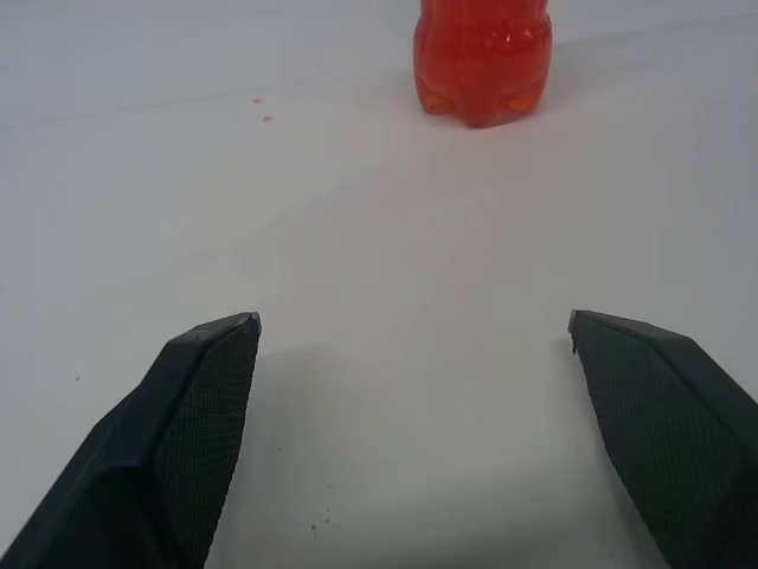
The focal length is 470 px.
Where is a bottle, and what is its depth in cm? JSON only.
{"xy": [480, 50], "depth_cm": 18.4}
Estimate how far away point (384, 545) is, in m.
0.094
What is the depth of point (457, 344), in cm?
12.5
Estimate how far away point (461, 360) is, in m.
0.122
